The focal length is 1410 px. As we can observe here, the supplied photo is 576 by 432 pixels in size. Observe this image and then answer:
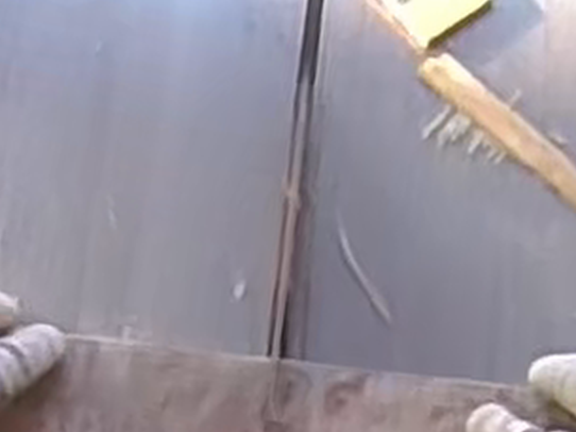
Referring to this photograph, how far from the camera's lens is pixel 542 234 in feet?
1.95

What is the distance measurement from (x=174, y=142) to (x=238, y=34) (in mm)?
60

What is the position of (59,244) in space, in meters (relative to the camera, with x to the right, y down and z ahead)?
(-0.094, 0.012, 0.578)

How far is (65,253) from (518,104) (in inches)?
8.10

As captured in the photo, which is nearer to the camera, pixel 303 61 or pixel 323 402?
pixel 323 402

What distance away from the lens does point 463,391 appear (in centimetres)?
55.5

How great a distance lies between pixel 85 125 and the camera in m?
0.60

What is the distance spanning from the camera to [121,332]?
22.03 inches

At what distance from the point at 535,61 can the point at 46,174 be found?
0.717ft

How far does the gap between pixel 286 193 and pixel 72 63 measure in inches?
4.35

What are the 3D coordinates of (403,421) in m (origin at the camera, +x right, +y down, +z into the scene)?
(0.044, 0.079, 0.546)

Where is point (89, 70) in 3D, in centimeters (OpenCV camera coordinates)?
(-8.6, -6.3, 61.1)

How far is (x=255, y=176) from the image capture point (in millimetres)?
597

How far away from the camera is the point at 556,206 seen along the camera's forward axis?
23.66 inches

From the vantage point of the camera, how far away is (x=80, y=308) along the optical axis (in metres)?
0.56

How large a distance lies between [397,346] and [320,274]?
0.142ft

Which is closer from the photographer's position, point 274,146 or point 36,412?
point 36,412

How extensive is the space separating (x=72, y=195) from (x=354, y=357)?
0.14 m

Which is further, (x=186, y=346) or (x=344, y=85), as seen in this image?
(x=344, y=85)

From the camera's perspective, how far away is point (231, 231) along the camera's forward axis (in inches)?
23.10

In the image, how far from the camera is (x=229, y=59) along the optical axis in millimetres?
619
